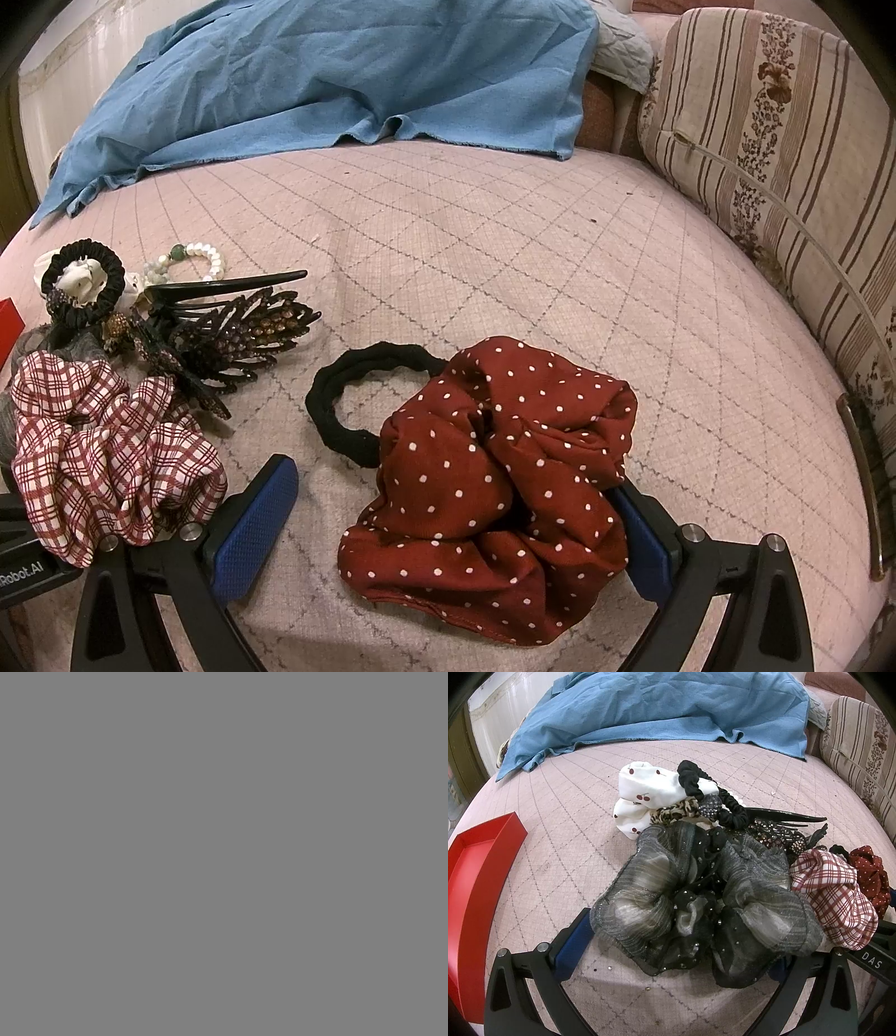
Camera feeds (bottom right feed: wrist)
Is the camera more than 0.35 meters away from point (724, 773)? no
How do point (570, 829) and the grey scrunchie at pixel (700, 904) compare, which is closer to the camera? Of point (570, 829) and the grey scrunchie at pixel (700, 904), the shallower in depth is the grey scrunchie at pixel (700, 904).
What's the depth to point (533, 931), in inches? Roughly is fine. Measured from the camera, point (533, 931) is 4 inches away.
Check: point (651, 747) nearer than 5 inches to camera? no
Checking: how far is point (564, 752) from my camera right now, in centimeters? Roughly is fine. Point (564, 752) lies at roughly 34 centimeters from the camera.
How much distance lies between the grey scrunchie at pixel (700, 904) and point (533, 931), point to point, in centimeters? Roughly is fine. The distance separating the grey scrunchie at pixel (700, 904) and point (533, 931) is roughly 12 centimeters.
